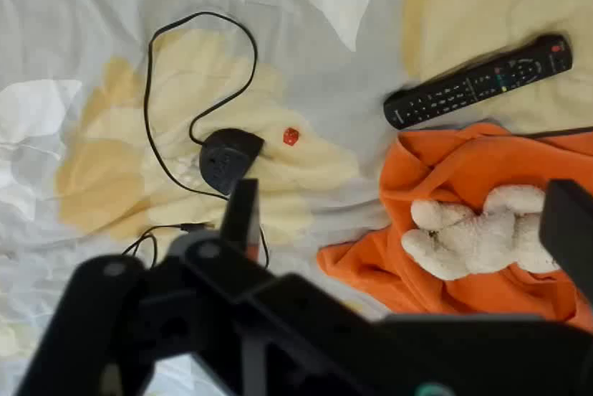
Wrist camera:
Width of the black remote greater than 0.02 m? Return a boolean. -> true
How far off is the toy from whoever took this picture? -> 0.651 m
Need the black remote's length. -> 0.212 m
